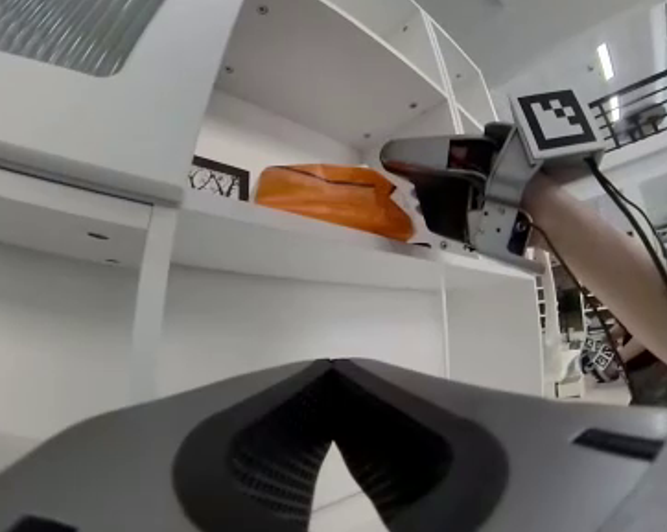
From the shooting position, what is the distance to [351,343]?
50.4cm

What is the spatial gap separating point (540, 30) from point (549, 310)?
419.4cm

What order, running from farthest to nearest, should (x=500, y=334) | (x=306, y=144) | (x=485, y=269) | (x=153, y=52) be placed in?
(x=500, y=334) → (x=306, y=144) → (x=485, y=269) → (x=153, y=52)

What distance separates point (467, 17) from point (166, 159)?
4782 mm

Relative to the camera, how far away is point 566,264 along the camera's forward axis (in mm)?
198

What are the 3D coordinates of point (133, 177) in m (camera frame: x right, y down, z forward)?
(-0.103, -0.043, 0.118)

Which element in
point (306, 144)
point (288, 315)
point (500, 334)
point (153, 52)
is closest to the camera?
point (153, 52)

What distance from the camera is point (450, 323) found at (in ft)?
2.302

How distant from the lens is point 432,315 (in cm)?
67.7

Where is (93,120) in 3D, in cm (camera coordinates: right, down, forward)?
(-12.5, -7.2, 10.1)

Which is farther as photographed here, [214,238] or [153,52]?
[214,238]

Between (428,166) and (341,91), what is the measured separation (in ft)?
0.946

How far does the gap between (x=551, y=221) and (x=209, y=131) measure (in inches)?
17.99

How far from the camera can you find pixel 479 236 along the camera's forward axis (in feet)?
0.693

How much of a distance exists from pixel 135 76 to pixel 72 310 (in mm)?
293

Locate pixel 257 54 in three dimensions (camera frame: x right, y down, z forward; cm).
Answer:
(-11.1, -31.2, 32.9)

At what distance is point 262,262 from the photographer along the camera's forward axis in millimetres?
312

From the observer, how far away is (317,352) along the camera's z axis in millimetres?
455

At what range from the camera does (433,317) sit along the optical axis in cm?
68.1

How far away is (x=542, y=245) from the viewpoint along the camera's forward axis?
0.210 m

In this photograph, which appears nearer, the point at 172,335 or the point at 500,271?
the point at 172,335

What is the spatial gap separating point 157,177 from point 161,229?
0.030m
